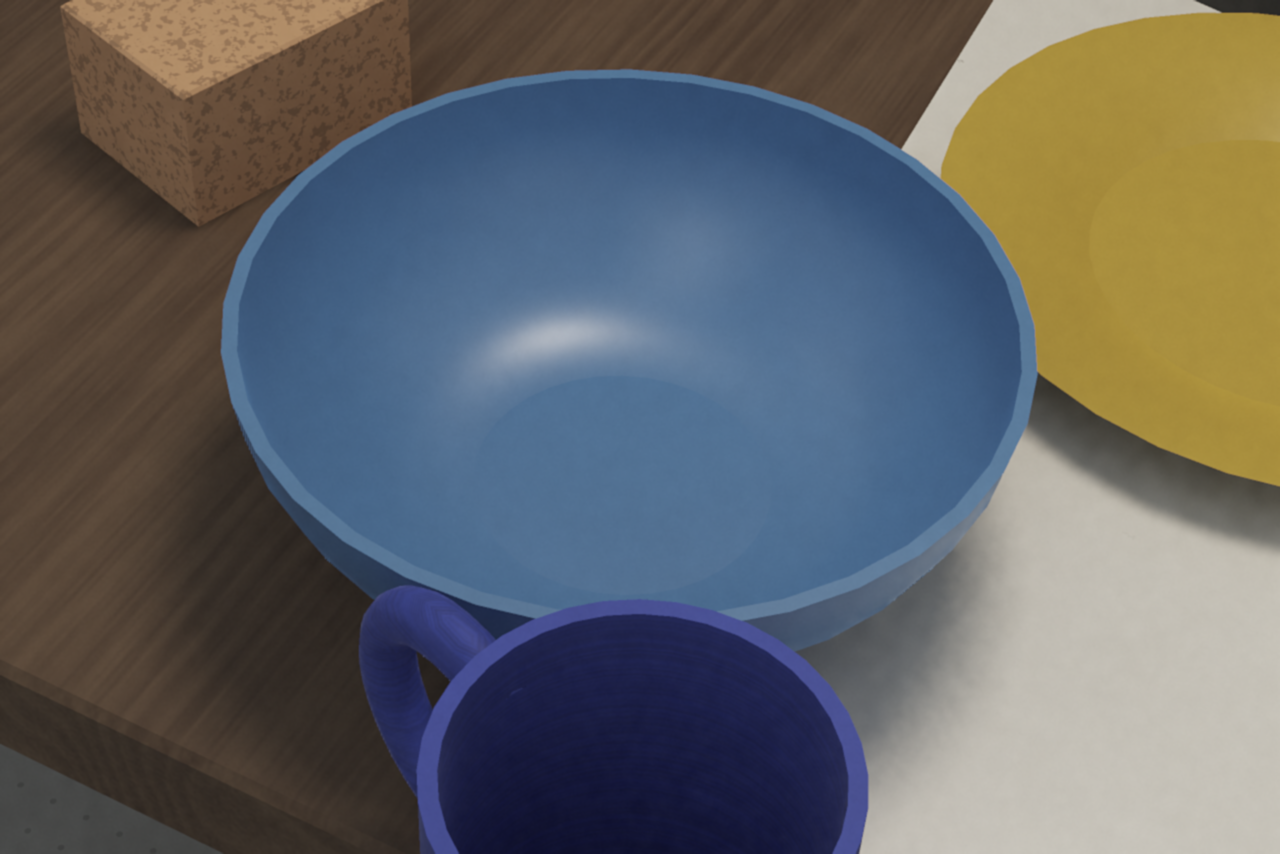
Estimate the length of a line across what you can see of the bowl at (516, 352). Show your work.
Real size ~ 15.6 cm
Endpoints: (222, 341), (1036, 373)
Apparent size = sqrt((1036 - 222)**2 + (373 - 341)**2) = 815 px
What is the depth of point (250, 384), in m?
0.441
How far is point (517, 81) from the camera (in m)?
0.495
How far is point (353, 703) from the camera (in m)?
0.440
